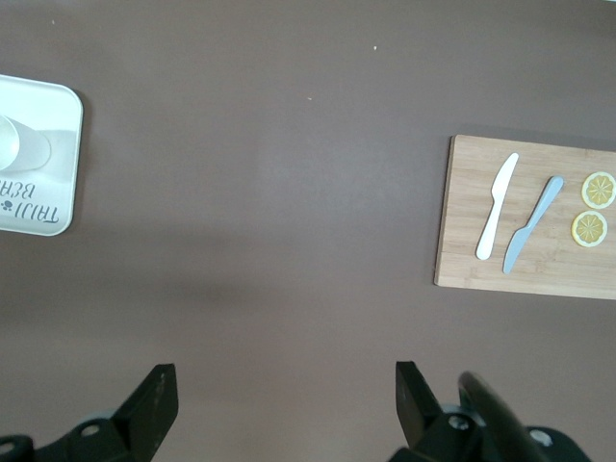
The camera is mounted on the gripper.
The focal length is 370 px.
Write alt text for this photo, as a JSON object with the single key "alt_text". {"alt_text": "A grey-brown surface seen from above, with a cutting board holding two knives and two citrus slices on the right, a tray with a cup on the left, and black gripper fingers at the bottom."}
how far away is the tray @ x=58, y=106 from the board @ x=462, y=212
(in centimeters) around 62.6 centimetres
How far off is the board @ x=462, y=212 from whoever took this picture? (in centimeters) around 58.1 centimetres
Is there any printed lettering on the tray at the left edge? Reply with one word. Yes
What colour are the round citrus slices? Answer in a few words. Yellow
